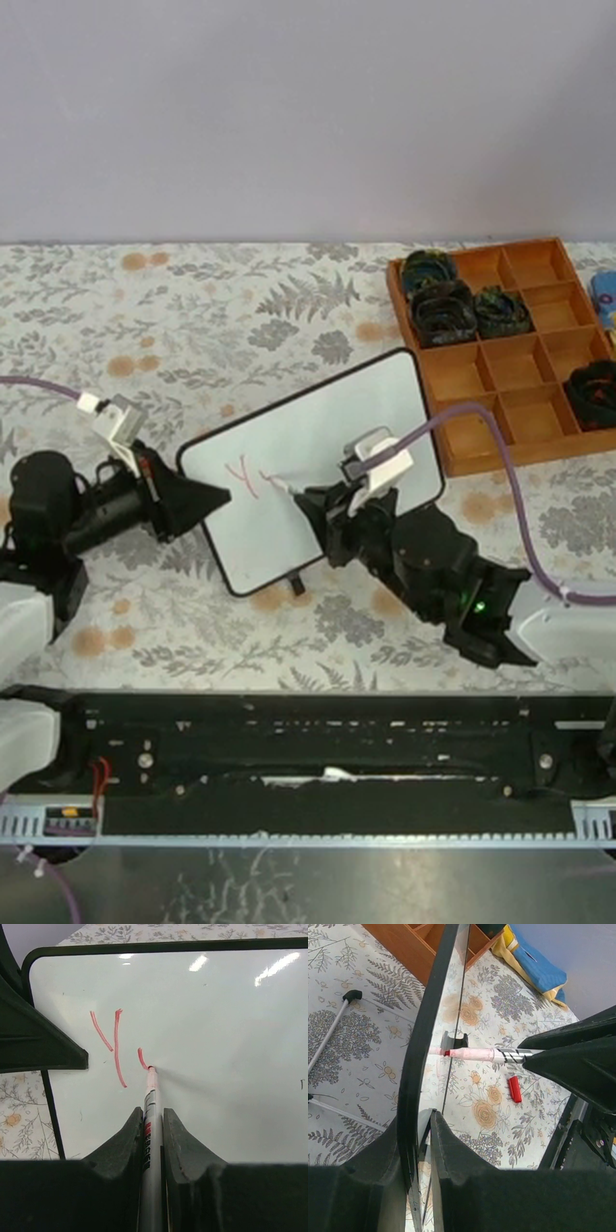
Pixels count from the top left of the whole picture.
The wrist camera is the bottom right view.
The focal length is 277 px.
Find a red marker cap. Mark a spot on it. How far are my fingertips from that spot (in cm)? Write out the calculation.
Where the fingertips would meet: at (419, 1115), depth ~ 14.9 cm
Red marker cap: at (514, 1089), depth ~ 41.5 cm
Forward = object depth - fingertip depth = 41.5 - 14.9 = 26.6 cm
Right of the fingertips ~ 13.9 cm
Down from the fingertips ~ -0.7 cm
Straight-line distance = sqrt(forward**2 + right**2 + down**2) = sqrt(26.6**2 + 13.9**2 + (-0.7)**2) = 30.0 cm
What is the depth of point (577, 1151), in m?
0.444
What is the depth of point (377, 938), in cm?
40.1
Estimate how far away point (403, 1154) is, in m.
0.091
